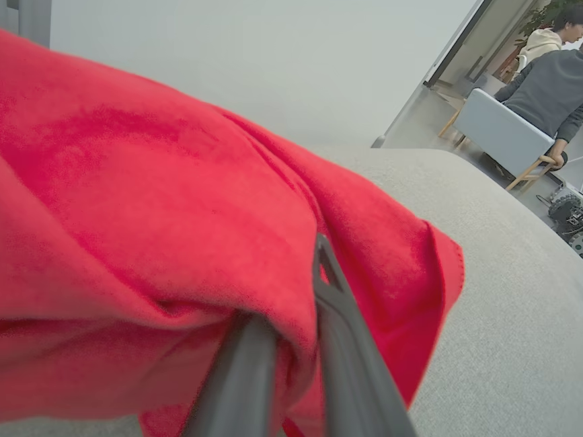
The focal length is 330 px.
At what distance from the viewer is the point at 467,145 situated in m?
2.697

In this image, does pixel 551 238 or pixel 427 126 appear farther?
pixel 427 126

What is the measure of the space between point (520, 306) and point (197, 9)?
2.113 ft

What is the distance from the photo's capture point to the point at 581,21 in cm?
226.3

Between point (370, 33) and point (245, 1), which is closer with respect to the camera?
point (245, 1)

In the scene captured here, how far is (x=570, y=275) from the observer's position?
2.002 feet

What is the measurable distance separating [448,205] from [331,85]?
16.42 inches

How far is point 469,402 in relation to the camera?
0.907 ft

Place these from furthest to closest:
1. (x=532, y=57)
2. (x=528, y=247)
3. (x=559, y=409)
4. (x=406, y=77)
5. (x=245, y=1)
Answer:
1. (x=532, y=57)
2. (x=406, y=77)
3. (x=528, y=247)
4. (x=245, y=1)
5. (x=559, y=409)

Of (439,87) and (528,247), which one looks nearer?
(528,247)

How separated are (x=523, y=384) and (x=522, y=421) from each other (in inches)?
1.73

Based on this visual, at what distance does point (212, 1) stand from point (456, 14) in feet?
2.252

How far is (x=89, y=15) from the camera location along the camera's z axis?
0.442 m

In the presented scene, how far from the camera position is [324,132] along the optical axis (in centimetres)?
93.7

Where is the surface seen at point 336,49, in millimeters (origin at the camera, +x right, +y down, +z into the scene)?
(101, -378, 731)

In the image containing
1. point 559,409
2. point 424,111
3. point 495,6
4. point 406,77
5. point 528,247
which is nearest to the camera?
point 559,409

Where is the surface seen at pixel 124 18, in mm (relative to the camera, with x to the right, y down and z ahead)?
(-245, -295, 468)

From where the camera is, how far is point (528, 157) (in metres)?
2.199

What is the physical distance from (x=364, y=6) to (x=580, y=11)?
2588mm

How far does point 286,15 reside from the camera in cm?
60.4

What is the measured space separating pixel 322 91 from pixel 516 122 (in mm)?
2021

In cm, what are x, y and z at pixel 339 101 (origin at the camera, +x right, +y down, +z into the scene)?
(12.6, -30.8, 86.9)

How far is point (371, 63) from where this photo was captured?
82.6cm
